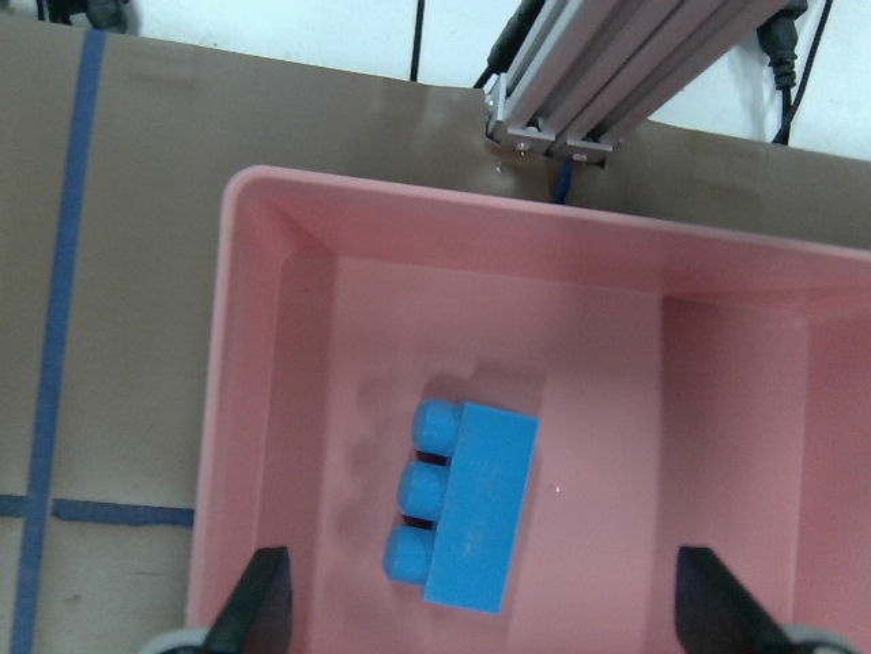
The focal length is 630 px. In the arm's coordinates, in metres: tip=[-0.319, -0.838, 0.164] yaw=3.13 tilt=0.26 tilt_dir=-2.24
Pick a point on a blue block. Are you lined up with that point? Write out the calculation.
Blue block: at (470, 497)
Spot straight below the gripper: (420, 479)
Gap right in the image ≈ 0.023 m
Gap up in the image ≈ -0.009 m
Image right, in the arm's axes = (cos(yaw), sin(yaw)) = (cos(3.13), sin(3.13)) = (-1.000, 0.012)
Image up, in the arm's axes = (-sin(yaw), cos(yaw)) = (-0.012, -1.000)
Move = gap right · image right + gap up · image up = 0.023 · (-1.000, 0.012) + (-0.009) · (-0.012, -1.000) = (-0.023, 0.009) m
Goal = tip + move = (-0.319, -0.838) + (-0.023, 0.009) = (-0.342, -0.829) m
Distance to move = √((-0.023)² + 0.009²) = 0.025 m
Lined up (within 0.02 m)? 0.025 ≥ 0.02, so no
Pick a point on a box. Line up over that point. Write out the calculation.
Box: at (690, 361)
Spot straight below the gripper: (420, 479)
Gap right in the image ≈ 0.157 m
Gap up in the image ≈ 0.055 m
Image right, in the arm's axes = (cos(yaw), sin(yaw)) = (cos(3.13), sin(3.13)) = (-1.000, 0.012)
Image up, in the arm's axes = (-sin(yaw), cos(yaw)) = (-0.012, -1.000)
Move = gap right · image right + gap up · image up = 0.157 · (-1.000, 0.012) + 0.055 · (-0.012, -1.000) = (-0.158, -0.053) m
Goal = tip + move = (-0.319, -0.838) + (-0.158, -0.053) = (-0.477, -0.891) m
Distance to move = √((-0.158)² + (-0.053)²) = 0.167 m
Lined up before the move (within 0.02 m)? 0.167 ≥ 0.02, so no
